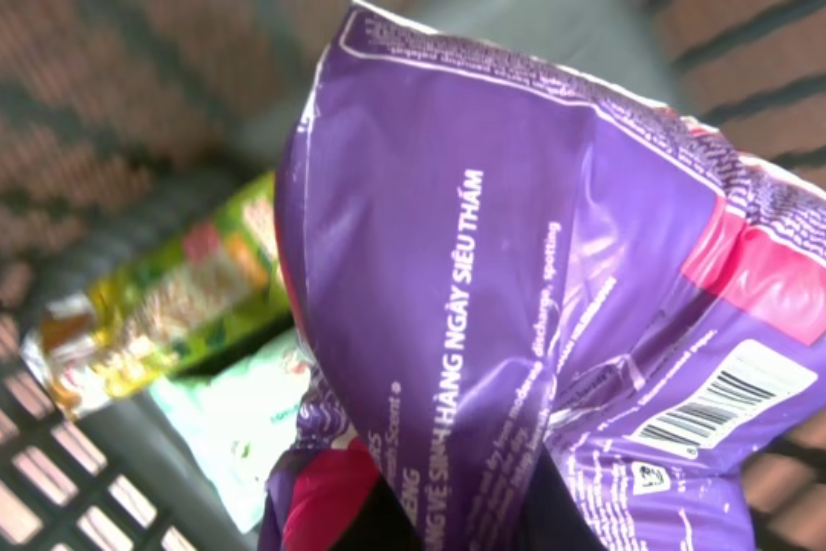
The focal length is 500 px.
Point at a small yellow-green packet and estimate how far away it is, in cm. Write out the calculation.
Location: (196, 296)
Endpoints: (142, 257), (203, 358)
Apparent size = √((203 − 142)² + (358 − 257)²) = 118 px
True size ≈ 5.2 cm
Distance from the camera = focal length × true size ÷ apparent size = 500 × 5.2 ÷ 118 = 22.0 cm
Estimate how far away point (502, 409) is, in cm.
7.6
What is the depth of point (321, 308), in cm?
8.0
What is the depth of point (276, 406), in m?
0.252
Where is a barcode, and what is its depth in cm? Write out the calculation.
Location: (756, 377)
Endpoints: (661, 449), (785, 356)
Apparent size = √((785 − 661)² + (449 − 356)²) = 155 px
True size ≈ 3.1 cm
Distance from the camera = focal length × true size ÷ apparent size = 500 × 3.1 ÷ 155 = 10.0 cm
